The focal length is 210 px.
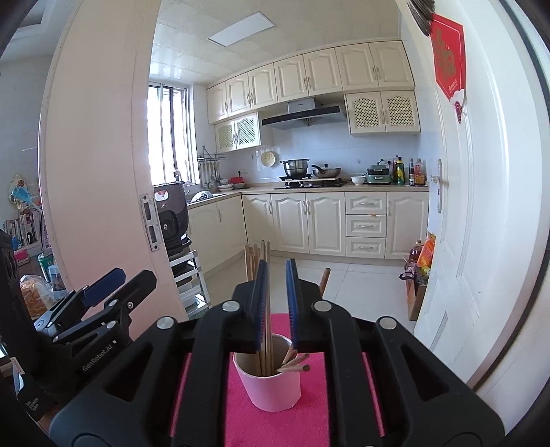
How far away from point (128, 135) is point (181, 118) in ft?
8.113

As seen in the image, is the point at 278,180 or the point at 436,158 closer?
the point at 436,158

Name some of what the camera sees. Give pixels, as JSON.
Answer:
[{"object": "pink mat", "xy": [275, 426]}]

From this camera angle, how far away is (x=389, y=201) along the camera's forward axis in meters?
1.738

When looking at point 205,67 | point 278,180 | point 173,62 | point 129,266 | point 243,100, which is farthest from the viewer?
point 278,180

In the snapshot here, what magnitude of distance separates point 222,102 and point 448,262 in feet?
9.479

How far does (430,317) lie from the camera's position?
2.340 feet

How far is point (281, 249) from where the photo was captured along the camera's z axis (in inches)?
96.56

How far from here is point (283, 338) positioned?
0.250 metres

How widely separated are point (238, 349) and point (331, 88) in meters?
2.289

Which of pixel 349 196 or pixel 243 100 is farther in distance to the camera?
pixel 243 100

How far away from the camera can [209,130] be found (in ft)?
8.842

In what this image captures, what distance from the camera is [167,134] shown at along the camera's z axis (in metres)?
2.269

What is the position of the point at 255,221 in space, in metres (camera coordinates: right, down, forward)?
(-0.260, 0.123, 2.508)

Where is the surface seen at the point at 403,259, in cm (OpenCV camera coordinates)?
(123.3, 47.3, 177.3)

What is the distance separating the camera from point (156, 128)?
6.954 feet

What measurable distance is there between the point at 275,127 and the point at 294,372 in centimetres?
254.4

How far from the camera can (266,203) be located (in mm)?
2375
